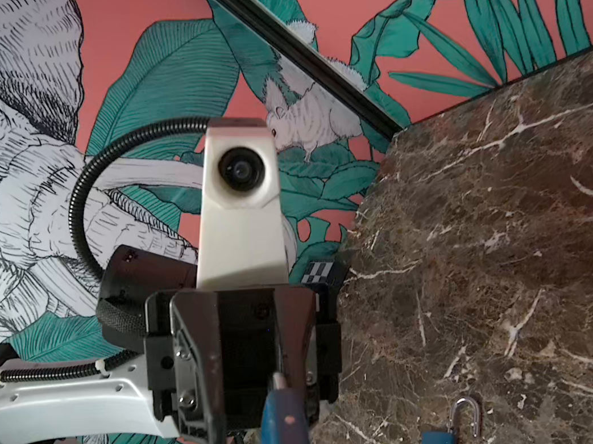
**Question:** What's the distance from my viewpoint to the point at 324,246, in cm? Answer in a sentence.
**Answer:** In camera coordinates, the point at 324,246 has a depth of 86.9 centimetres.

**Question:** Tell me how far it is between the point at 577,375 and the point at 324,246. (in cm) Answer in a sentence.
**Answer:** The direct distance between the point at 577,375 and the point at 324,246 works out to 59.4 centimetres.

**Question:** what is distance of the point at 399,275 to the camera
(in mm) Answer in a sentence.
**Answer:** The camera is separated from the point at 399,275 by 585 millimetres.

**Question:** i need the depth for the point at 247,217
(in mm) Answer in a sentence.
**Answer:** Looking through the camera, the point at 247,217 is about 194 millimetres away.

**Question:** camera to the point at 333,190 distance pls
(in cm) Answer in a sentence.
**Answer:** Measured from the camera, the point at 333,190 is 88.2 centimetres away.

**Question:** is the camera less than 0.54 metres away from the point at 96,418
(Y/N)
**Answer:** Y.

